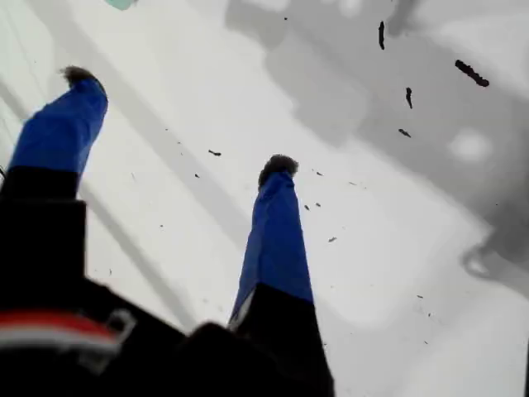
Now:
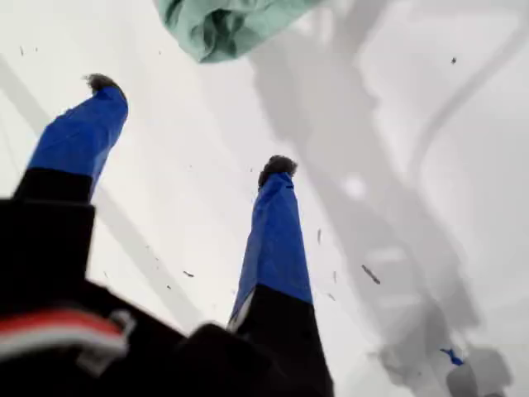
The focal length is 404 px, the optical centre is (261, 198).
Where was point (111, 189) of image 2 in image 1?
[119, 71]
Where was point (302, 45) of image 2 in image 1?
out of view
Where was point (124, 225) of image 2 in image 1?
[141, 117]
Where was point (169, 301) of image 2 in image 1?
[205, 208]
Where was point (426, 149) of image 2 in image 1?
out of view
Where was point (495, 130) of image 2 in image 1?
out of view
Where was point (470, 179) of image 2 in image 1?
out of view
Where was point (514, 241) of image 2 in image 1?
out of view
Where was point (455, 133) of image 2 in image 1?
out of view
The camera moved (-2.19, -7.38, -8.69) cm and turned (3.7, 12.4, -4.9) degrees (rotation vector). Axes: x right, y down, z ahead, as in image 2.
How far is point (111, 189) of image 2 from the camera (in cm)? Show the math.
In image 1: (119, 71)
Lens distortion: small
Without the rotation = (119, 71) rotated by (-3.7, -12.4, 4.9) degrees = (27, 71)
Shift in y = 71 - 189 = -118 px
Pixels from centre = 71 - 198 = -127 px
Depth = (focal length * move down - pixels from centre * move ahead) / shift = (404 * (-7.38) - (-127) * (-8.69)) / (-118) = (-2981.52 - 1103.63) / (-118) = -4085.15 / (-118) = 34.6 cm
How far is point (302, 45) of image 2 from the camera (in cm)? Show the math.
In image 1: out of view, so can't triangulate
Depth by eye ~ 23.0 cm
